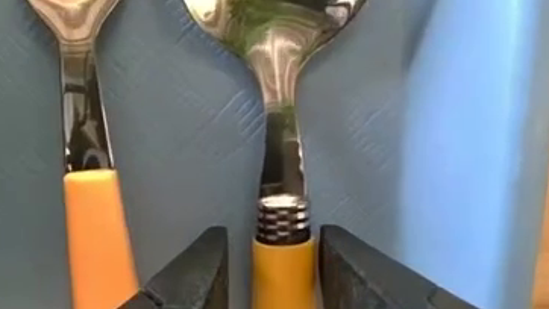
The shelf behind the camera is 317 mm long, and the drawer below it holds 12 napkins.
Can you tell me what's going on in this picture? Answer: Two dark gripper jaws are at a spoon's yellow-orange handle on a blue-grey surface, with another orange-handled metal utensil to the left and a light blue object to the right.
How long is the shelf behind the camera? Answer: 317 mm
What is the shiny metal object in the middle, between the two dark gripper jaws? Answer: A spoon
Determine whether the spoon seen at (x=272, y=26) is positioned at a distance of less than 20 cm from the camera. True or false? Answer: true
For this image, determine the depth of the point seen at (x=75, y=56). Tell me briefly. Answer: Approximately 9.4 cm.
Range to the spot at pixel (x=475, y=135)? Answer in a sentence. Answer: It's 10.2 cm away.
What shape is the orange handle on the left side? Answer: Long, widening toward the bottom
